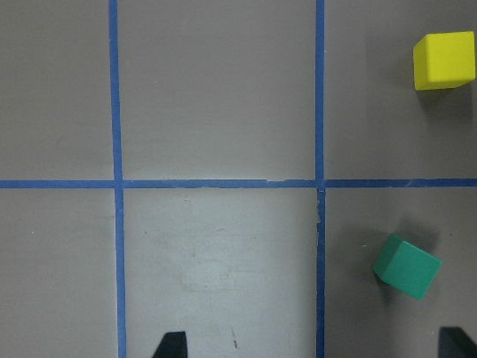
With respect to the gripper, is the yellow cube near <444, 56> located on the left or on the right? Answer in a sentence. Pretty sure it's right.
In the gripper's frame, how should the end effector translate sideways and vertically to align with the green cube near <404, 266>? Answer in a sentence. The sideways and vertical offset from the gripper's axis to the green cube near <404, 266> is 120 mm to the right and 54 mm down.
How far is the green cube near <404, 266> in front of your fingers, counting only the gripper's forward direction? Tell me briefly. 272 mm ahead.
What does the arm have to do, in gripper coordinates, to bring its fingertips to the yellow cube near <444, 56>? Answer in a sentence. Move 157 mm to the right, 165 mm up and 285 mm forward.
